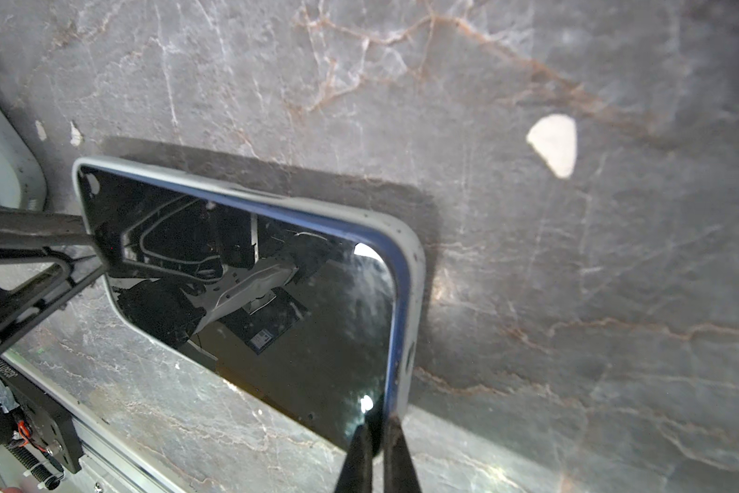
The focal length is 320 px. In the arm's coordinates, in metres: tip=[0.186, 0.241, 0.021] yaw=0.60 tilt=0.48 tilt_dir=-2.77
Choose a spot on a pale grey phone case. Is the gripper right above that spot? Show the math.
Pale grey phone case: pixel (416, 284)
Going straight down, the gripper lands at: (394, 403)
Gap right in the picture ≈ 0.007 m
Gap up in the picture ≈ 0.046 m
Picture right, in the arm's axes = (cos(yaw), sin(yaw)) = (cos(0.60), sin(0.60)) = (0.825, 0.565)
Picture up, in the arm's axes = (-sin(yaw), cos(yaw)) = (-0.565, 0.825)
Move = gap right · picture right + gap up · picture up = 0.007 · (0.825, 0.565) + 0.046 · (-0.565, 0.825) = (-0.020, 0.042) m
New position = tip + move = (0.186, 0.241) + (-0.020, 0.042) = (0.166, 0.283) m
Distance to move = √((-0.020)² + 0.042²) = 0.047 m
Lined up (within 0.02 m)? 0.047 ≥ 0.02, so no
